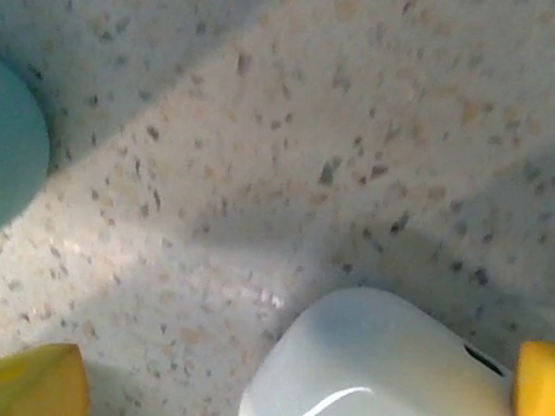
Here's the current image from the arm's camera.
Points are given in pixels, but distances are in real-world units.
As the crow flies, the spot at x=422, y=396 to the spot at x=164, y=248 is 2 inches.
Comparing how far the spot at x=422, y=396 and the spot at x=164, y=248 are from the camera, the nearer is the spot at x=422, y=396.
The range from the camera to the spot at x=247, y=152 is 4 inches.
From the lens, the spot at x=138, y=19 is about 4 inches away.
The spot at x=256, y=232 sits 4 inches from the camera.
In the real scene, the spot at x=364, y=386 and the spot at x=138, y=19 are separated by 3 inches, point to point.
